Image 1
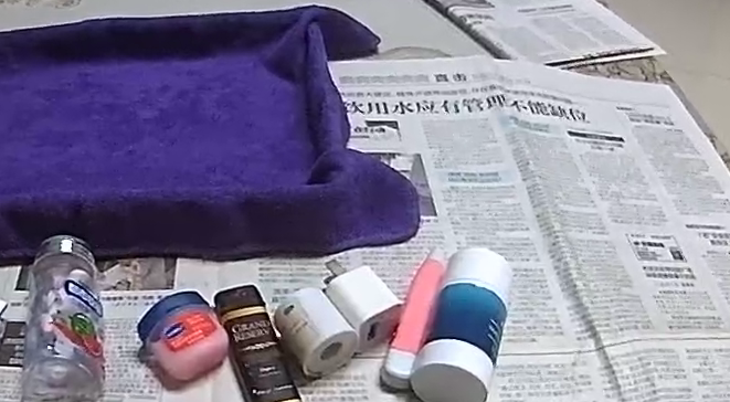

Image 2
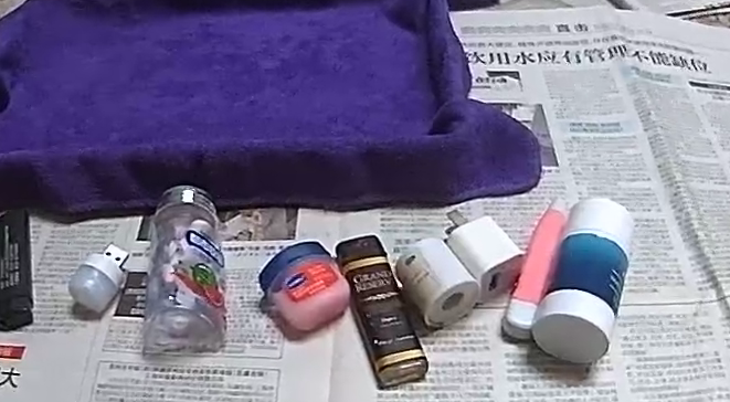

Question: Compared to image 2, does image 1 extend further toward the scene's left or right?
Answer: right

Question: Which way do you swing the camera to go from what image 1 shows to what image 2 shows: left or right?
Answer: left

